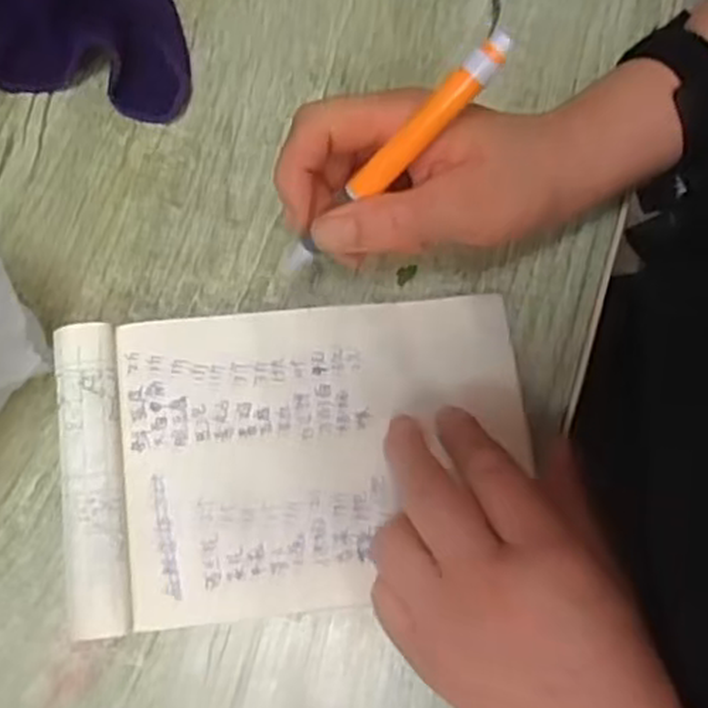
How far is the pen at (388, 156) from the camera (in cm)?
31.3
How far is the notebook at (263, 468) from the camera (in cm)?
34.4
